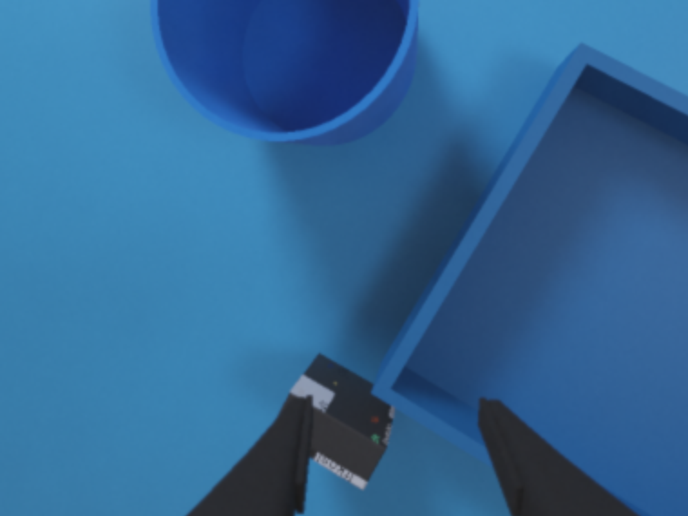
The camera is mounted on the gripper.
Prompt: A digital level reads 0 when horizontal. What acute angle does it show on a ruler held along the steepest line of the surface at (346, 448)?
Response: About 0°.

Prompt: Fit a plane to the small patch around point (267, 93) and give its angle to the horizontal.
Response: About 0°.

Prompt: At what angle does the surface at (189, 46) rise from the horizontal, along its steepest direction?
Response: About 87°.

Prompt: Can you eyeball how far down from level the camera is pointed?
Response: About 79°.

